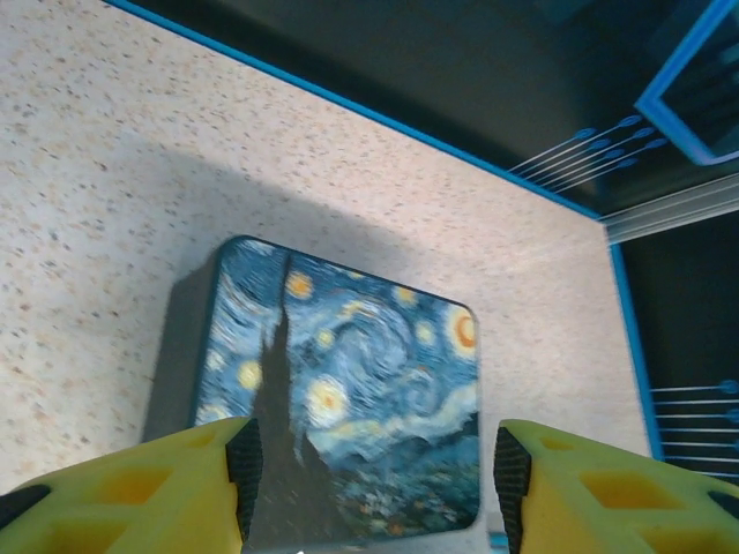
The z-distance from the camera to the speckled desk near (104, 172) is 239 millimeters.
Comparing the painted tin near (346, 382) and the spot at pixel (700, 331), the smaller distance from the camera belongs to the painted tin near (346, 382).
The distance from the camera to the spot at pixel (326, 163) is 343 millimeters.
